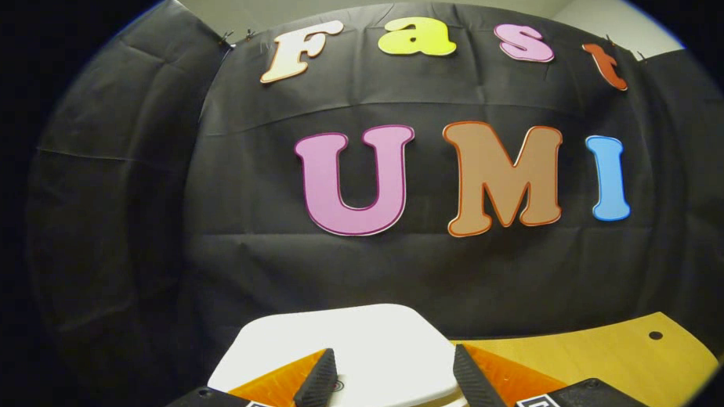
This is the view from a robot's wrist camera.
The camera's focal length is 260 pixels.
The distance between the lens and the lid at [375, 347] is 16.6 centimetres.
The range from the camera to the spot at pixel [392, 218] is 58.9 centimetres.
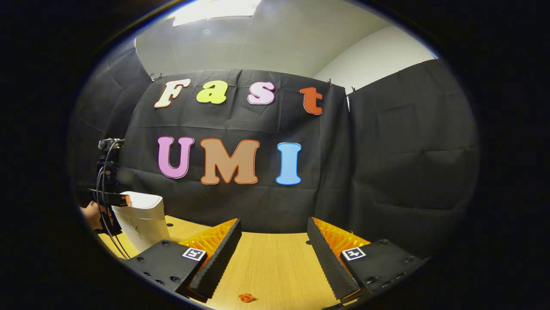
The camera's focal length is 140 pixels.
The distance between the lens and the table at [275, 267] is 43.6 centimetres.
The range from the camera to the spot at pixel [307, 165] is 87.5 centimetres.
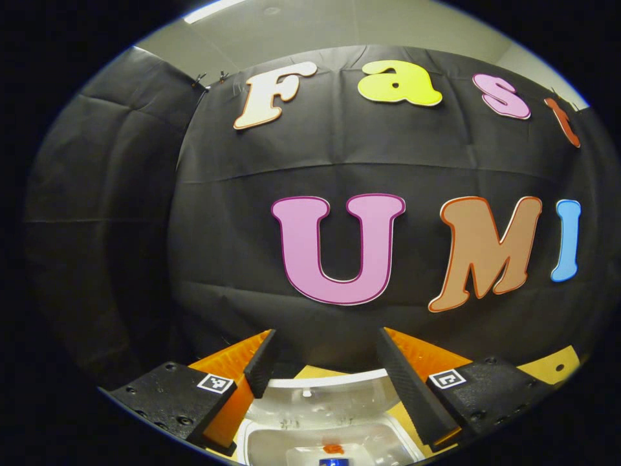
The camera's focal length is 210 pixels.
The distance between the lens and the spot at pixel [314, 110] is 45.5 centimetres.
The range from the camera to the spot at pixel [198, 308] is 58.4 centimetres.
